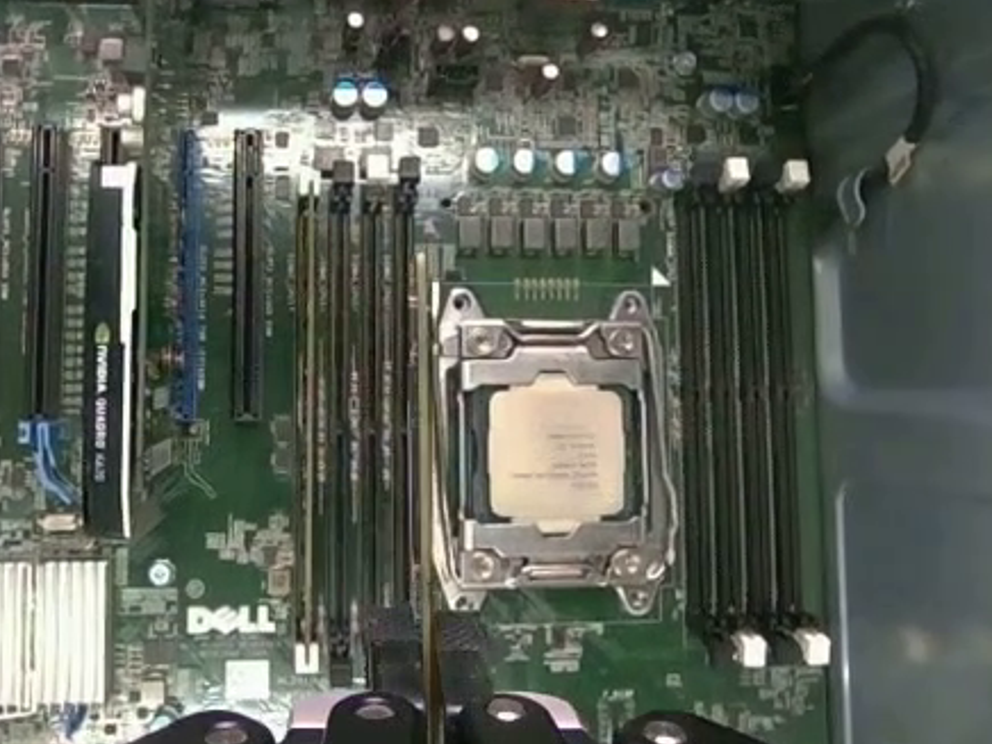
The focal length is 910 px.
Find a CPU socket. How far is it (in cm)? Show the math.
Pixel: (554, 478)
Opposite edges: (553, 586), (558, 323)
Size in pixels = √((558 - 553)² + (586 - 323)²) = 263 px
Actual size ≈ 8.2 cm
Distance from the camera = focal length × actual size / size in pixels = 910 × 8.2 / 263 = 28.4 cm
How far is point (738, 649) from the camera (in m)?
0.270
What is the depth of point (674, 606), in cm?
28.5
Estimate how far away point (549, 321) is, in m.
0.285
